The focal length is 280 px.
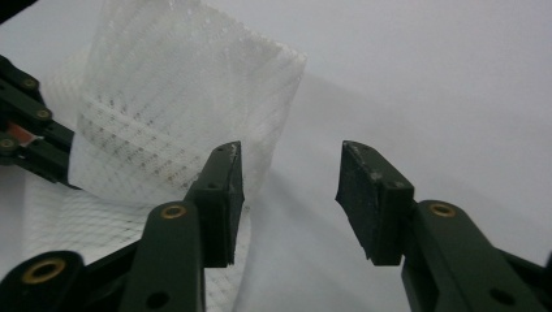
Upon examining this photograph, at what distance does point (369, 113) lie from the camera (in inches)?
7.30

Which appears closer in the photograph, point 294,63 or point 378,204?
point 378,204

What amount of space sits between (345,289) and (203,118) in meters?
0.113

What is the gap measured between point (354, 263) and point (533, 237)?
82 mm

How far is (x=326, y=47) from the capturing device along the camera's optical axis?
8.95 inches

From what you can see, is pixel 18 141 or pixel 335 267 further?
pixel 18 141

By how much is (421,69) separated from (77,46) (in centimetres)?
35.4

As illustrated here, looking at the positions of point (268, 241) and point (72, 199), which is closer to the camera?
point (268, 241)

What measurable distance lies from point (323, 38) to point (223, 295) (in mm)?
203

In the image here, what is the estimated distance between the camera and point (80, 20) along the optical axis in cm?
35.4

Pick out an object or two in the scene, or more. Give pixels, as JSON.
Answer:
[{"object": "mesh cloth", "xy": [181, 98]}]

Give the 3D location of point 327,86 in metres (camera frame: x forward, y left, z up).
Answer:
(0.206, -0.038, 0.050)

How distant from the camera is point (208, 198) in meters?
0.072

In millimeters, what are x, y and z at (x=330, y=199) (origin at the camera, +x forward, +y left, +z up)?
(161, -31, -25)

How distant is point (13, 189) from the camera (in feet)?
0.725

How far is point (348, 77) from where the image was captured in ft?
0.675

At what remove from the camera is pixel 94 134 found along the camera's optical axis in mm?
160

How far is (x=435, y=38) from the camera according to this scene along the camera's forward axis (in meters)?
0.207
